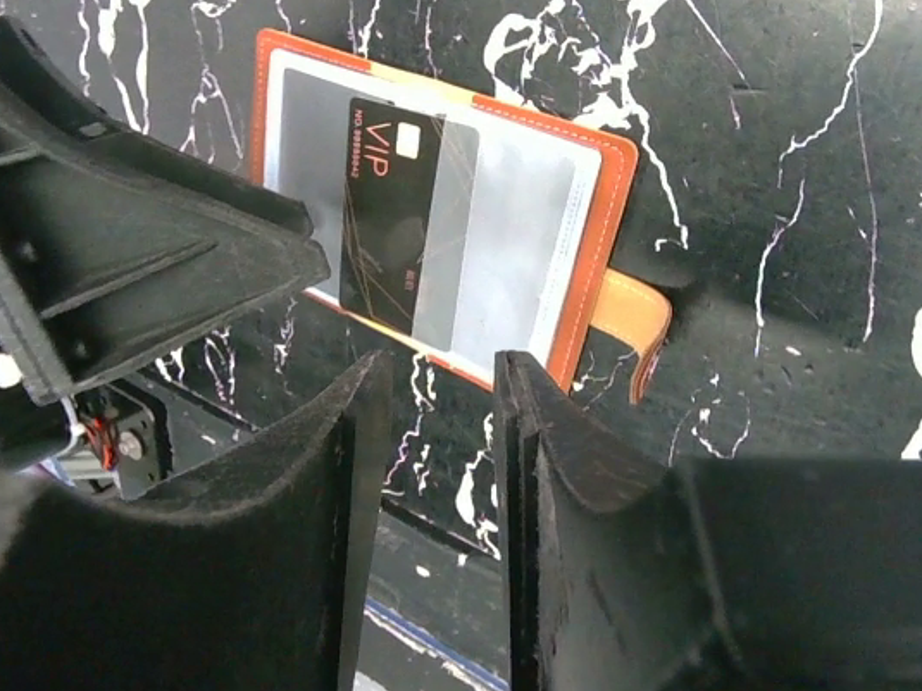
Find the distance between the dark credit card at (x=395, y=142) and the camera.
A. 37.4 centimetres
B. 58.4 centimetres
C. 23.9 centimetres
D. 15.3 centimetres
C. 23.9 centimetres
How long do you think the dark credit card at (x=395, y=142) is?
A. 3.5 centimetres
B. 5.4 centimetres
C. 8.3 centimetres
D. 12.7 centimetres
C. 8.3 centimetres
